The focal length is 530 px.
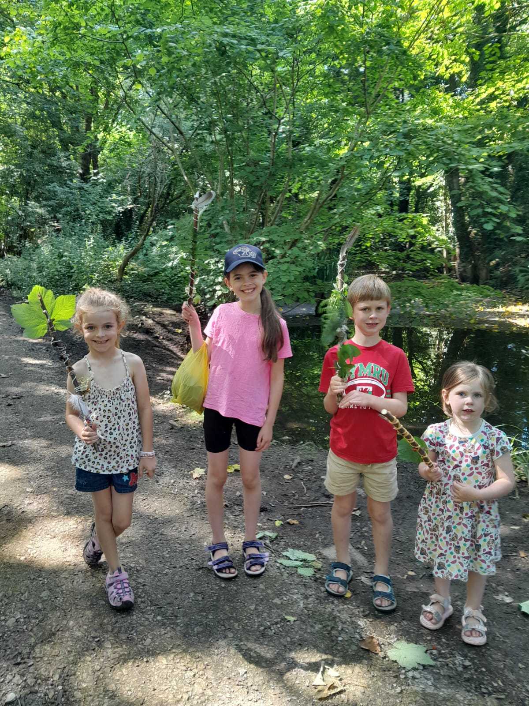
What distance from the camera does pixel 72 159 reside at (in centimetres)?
1509

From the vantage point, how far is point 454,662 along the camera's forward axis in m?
2.36

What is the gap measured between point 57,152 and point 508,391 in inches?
521

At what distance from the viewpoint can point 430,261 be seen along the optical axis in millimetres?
6465

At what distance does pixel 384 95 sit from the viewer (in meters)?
5.74

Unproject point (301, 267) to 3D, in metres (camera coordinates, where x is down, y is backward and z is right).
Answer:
(-0.90, -5.56, 0.39)

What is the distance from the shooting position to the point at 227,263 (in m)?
2.82

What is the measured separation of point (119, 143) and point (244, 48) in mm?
8029

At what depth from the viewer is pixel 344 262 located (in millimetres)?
2443

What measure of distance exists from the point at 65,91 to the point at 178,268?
5856mm

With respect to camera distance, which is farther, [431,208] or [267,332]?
[431,208]

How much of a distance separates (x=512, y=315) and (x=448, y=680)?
11584 mm

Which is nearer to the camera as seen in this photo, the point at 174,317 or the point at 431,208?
the point at 174,317

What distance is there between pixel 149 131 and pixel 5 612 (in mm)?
5783

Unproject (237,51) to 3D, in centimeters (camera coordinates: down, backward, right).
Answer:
(-289, -507, -26)

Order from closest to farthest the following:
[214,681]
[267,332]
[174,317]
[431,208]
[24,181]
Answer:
1. [214,681]
2. [267,332]
3. [174,317]
4. [24,181]
5. [431,208]

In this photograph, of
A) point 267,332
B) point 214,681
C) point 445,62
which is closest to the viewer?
point 214,681

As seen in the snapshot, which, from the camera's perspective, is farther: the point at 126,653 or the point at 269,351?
the point at 269,351

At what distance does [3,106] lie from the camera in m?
14.1

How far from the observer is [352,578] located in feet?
9.93

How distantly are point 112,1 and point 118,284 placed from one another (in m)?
5.60

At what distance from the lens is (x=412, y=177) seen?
5516mm

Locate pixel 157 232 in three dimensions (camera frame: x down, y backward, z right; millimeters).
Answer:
(-2565, -11289, -2292)
